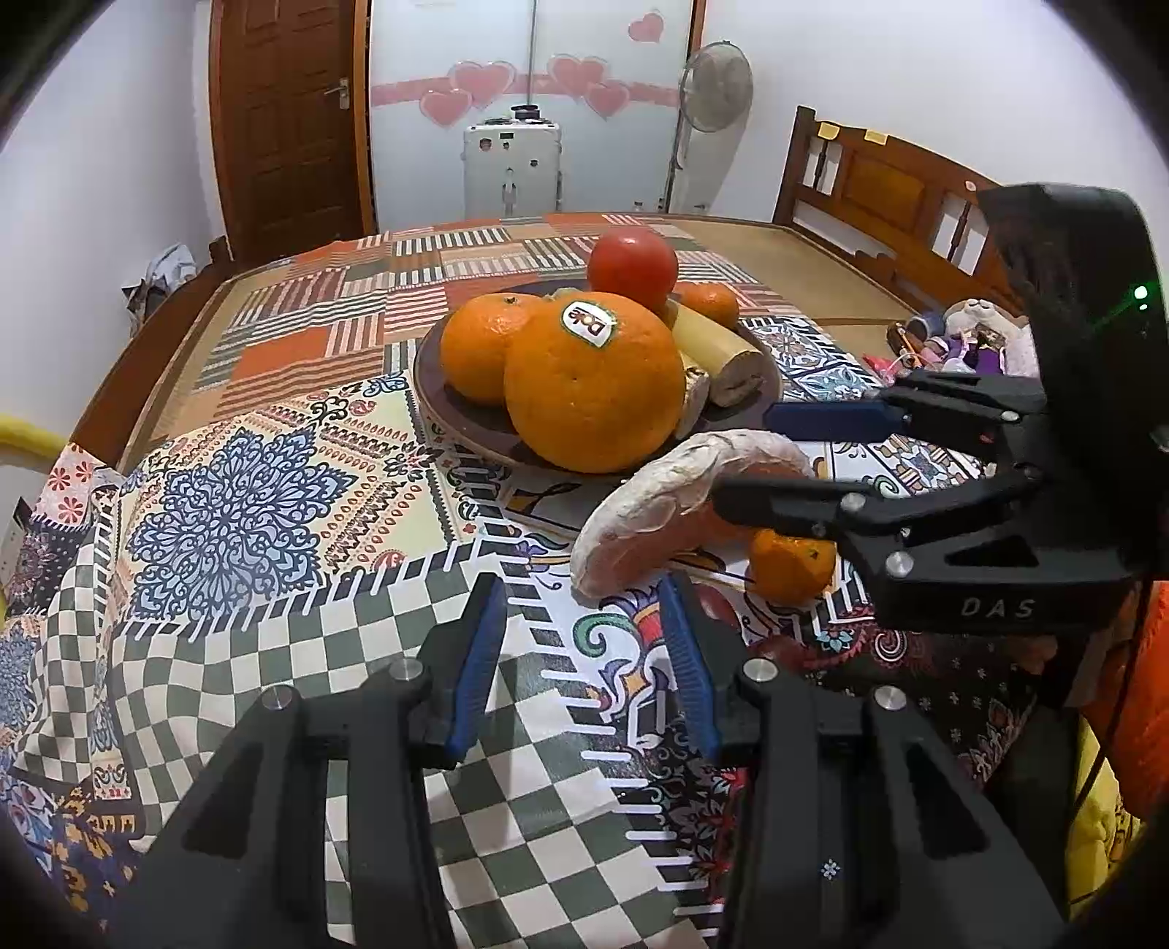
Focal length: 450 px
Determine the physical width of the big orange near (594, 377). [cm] 6.4 cm
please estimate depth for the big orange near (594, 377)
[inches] 5.6 in
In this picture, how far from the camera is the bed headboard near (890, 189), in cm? 95.4 cm
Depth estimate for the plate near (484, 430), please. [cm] 19.4 cm
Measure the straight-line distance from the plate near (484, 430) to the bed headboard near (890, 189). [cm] 152.9 cm
